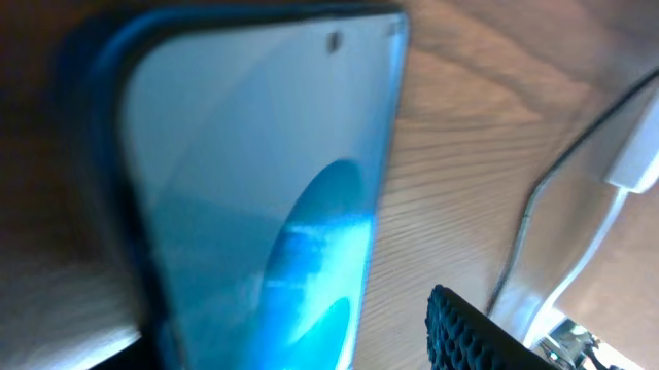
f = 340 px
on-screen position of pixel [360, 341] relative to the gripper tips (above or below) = below
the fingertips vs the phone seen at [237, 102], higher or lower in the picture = lower
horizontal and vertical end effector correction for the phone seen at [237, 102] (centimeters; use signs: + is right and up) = -1.7, +5.8
